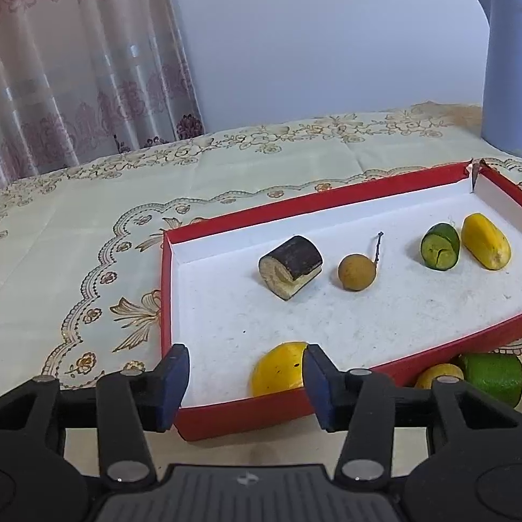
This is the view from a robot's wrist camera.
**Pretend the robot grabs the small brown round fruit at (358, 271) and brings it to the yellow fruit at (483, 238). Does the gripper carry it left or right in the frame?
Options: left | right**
right

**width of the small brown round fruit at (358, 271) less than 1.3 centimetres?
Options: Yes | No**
No

